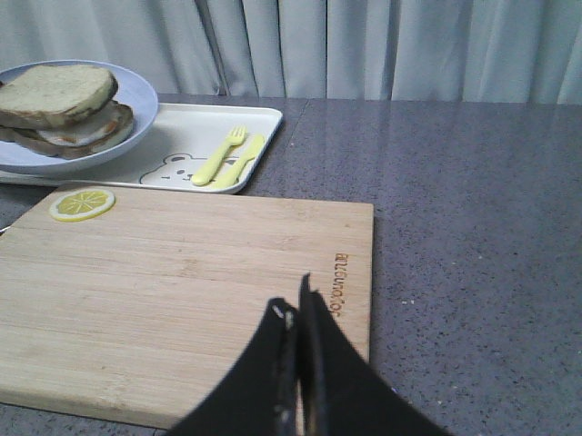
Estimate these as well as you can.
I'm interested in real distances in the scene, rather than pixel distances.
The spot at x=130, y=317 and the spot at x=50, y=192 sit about 25.6 cm from each other.
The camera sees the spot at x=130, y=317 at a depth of 31.0 cm.
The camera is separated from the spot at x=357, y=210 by 42.0 cm.
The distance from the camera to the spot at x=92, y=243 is 38.7 cm.
